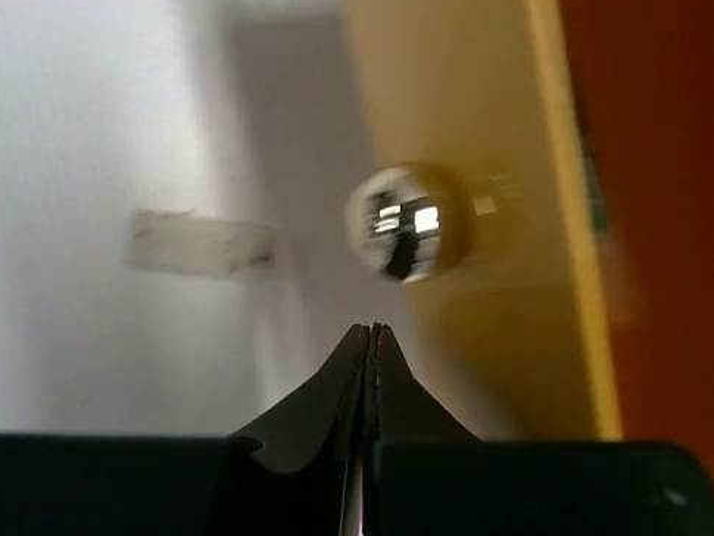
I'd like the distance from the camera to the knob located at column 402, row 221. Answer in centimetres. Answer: 10.2cm
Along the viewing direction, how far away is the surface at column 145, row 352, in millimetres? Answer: 231mm
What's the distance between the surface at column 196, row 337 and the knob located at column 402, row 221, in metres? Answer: 0.155m
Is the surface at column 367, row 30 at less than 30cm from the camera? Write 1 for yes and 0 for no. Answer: 1
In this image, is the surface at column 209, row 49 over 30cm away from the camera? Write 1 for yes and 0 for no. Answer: 0
